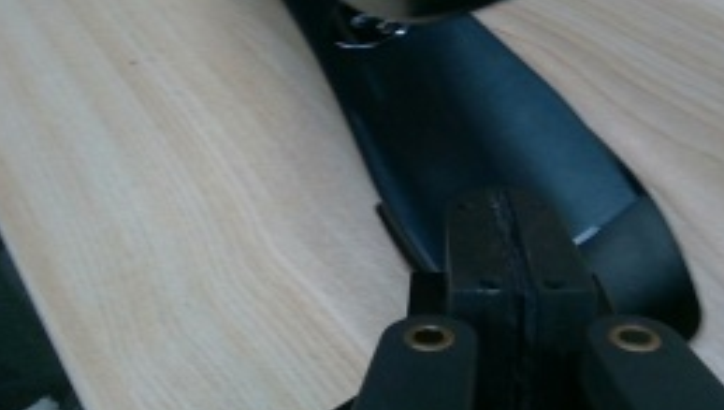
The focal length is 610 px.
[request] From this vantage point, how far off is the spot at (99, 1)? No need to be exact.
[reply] Roughly 23 centimeters from the viewpoint.
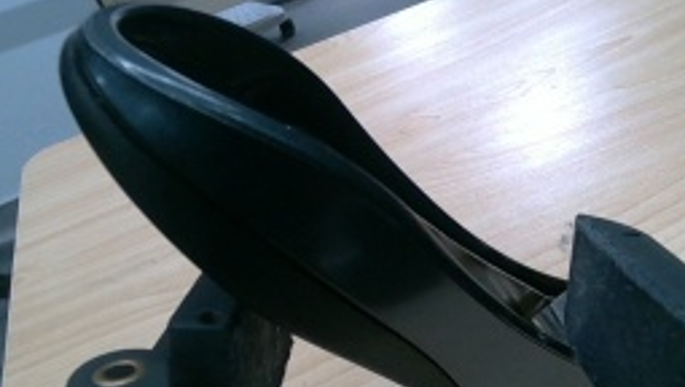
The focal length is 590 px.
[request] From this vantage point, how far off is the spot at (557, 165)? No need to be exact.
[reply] Roughly 36 centimeters from the viewpoint.
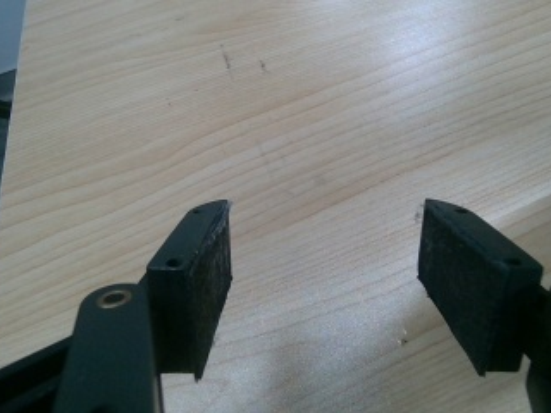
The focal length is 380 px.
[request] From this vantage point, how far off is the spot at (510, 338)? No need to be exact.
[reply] Roughly 7 centimeters from the viewpoint.
